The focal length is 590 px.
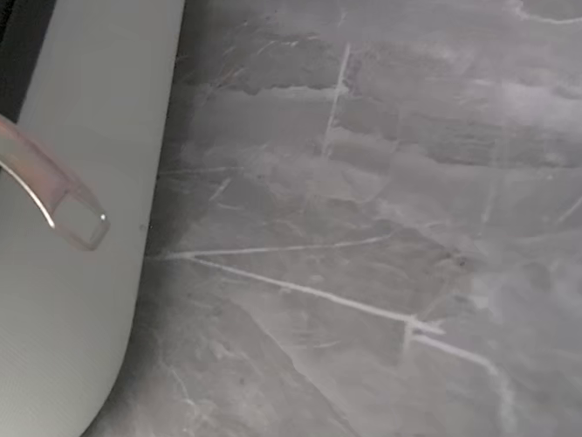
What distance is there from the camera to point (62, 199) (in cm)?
10.8

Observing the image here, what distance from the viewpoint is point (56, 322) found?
0.139m

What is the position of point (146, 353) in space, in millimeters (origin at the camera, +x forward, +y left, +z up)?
(184, 47, -42)

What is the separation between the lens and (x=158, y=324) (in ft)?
0.621

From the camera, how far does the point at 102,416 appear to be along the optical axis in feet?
0.573

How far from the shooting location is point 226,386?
0.168 meters

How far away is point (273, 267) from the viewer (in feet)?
0.619

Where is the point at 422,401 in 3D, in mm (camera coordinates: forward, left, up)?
(151, -31, -43)

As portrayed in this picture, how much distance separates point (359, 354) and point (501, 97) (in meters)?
0.089

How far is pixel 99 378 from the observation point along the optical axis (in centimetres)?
15.6

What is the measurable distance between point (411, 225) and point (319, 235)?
0.027m

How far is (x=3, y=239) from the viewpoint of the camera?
0.397 feet

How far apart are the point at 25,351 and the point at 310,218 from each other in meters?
0.099

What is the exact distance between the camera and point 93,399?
0.513ft

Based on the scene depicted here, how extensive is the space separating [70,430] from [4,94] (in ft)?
0.283

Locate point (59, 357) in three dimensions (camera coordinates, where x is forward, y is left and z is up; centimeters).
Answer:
(14.1, 6.0, -3.4)
